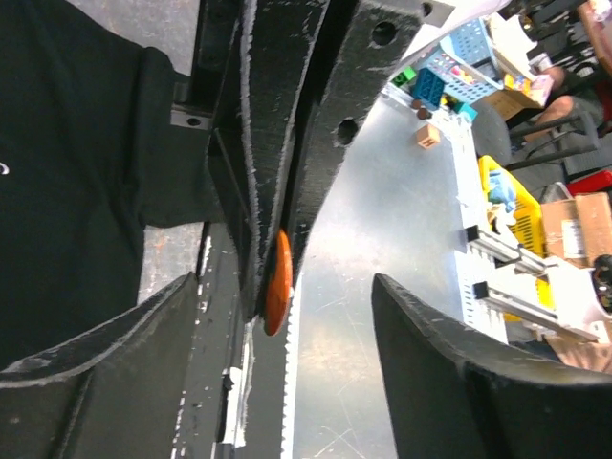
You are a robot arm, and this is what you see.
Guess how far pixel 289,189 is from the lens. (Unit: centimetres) ~14.6 centimetres.
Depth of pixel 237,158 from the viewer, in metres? ~0.165 metres.
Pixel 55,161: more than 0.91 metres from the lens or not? No.
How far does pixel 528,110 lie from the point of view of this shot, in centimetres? ~302.5 centimetres.
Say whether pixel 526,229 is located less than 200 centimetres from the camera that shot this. Yes.
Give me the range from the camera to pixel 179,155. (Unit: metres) ~0.455 metres.
